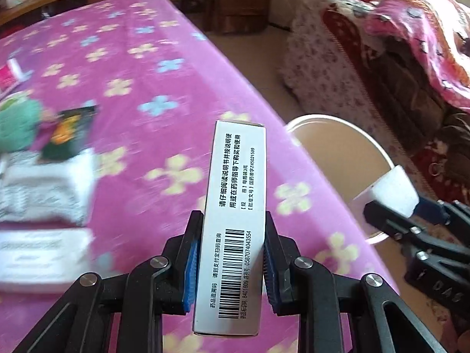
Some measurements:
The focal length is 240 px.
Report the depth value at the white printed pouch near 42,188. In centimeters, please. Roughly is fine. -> 17 centimeters
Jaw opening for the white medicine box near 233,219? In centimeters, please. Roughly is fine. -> 3 centimeters
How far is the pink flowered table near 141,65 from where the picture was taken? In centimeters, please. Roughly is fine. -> 32 centimeters
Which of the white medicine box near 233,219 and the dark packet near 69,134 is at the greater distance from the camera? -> the dark packet
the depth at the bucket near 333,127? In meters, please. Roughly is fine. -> 0.45 meters
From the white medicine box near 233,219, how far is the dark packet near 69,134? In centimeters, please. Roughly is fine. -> 19 centimeters
